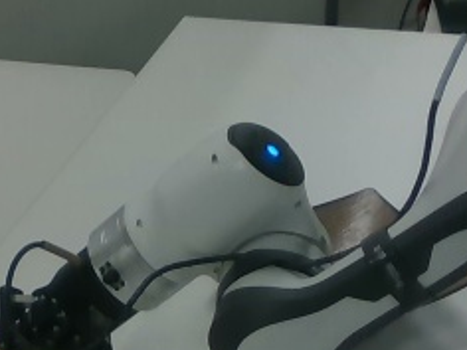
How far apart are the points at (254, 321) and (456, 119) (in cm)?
21.1
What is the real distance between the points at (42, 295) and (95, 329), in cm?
5.7
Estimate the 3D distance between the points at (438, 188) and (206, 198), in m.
0.176
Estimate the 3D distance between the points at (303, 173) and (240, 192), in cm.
6.0
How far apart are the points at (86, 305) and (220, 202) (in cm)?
16.3
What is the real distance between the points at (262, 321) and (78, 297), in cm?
18.7
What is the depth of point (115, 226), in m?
1.001
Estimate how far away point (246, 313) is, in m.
0.924
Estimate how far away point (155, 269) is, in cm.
98.9
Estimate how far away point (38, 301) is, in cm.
106.0
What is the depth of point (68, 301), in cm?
104.2
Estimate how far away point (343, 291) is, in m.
0.899
